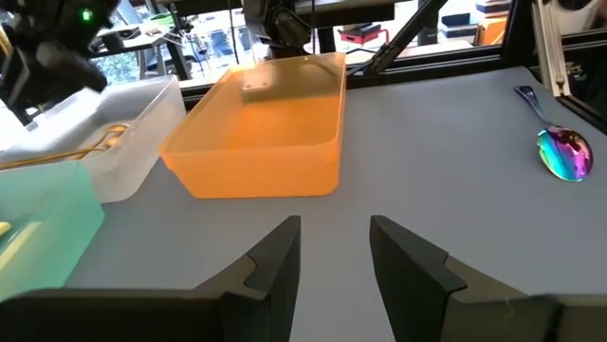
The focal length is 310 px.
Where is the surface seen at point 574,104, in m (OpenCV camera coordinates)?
(0.329, -0.085, 0.373)

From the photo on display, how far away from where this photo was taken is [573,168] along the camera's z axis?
0.28 meters

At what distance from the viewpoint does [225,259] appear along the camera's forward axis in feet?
0.89

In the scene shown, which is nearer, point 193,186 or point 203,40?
point 193,186

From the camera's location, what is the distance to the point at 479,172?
1.004ft

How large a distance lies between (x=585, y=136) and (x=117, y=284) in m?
0.49

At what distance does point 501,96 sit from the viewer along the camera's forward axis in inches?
16.26

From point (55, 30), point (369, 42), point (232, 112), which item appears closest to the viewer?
point (55, 30)

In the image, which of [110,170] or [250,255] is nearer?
[250,255]

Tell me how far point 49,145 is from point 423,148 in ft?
1.75

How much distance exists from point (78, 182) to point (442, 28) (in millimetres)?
3238

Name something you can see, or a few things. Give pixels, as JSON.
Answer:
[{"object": "orange tray", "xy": [256, 142]}]

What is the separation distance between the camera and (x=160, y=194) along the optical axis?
363mm

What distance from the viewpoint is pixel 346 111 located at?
44.9cm

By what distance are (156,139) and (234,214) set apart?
0.657ft

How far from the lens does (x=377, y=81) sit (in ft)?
1.63

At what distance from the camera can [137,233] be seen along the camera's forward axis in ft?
1.03

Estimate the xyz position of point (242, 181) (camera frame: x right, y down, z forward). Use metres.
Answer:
(-0.065, 0.008, 0.313)
